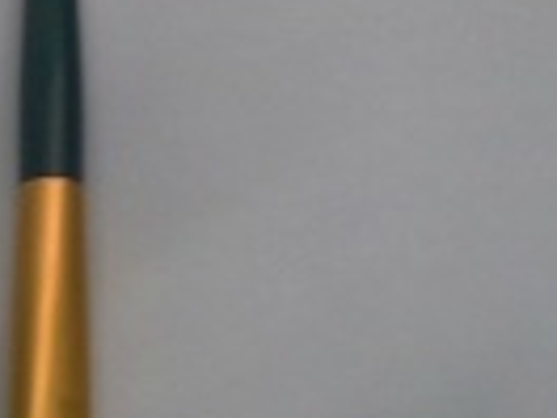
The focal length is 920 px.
Between the makeup brush at <48, 52> and the point at <470, 238>, what's closest to the camera? The nearer one is the makeup brush at <48, 52>.
What's the distance to the point at <424, 19> from the camera position? Around 217 mm.
Estimate depth: the point at <478, 361>. Approximately 194 mm.
Work out how far the point at <352, 141> is from the camera's viewpoint. Around 200 mm.
What's the distance to the point at <352, 171> from the camera position? Somewhere near 198 mm.
Estimate depth: the point at <10, 10>. It's about 183 mm away.
Could you work out the distance between the makeup brush at <48, 52> and the point at <318, 183>? roughly 62 mm
